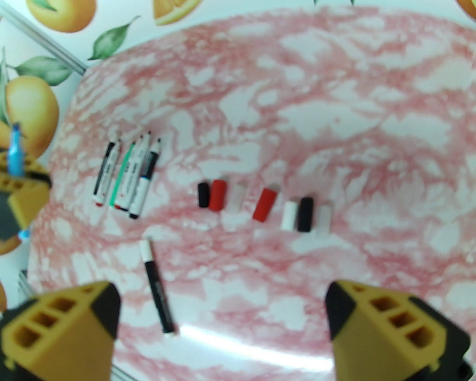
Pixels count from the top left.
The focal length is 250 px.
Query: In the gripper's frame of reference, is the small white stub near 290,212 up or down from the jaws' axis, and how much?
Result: 2.6in down.
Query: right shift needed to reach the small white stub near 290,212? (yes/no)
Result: Yes.
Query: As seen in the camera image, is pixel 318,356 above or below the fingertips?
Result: Below.
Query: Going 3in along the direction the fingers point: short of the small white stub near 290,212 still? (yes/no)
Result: Yes.
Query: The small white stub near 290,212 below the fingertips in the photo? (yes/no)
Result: No.
